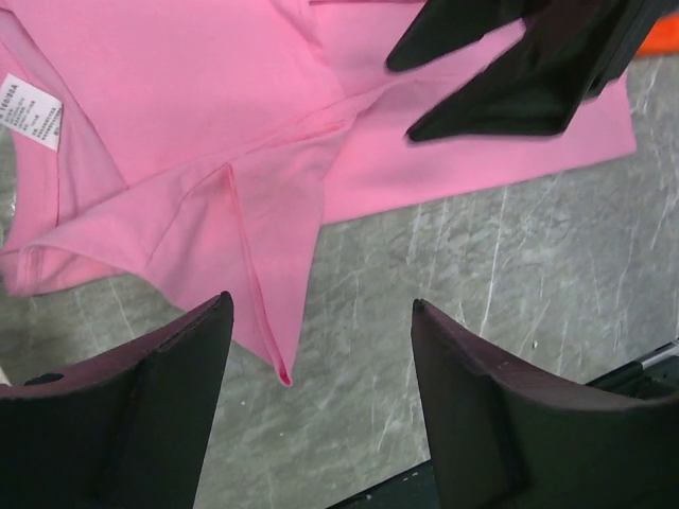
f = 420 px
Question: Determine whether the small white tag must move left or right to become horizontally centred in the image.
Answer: right

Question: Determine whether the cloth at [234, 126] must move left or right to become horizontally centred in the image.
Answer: right

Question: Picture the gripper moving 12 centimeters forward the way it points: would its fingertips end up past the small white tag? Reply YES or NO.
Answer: NO

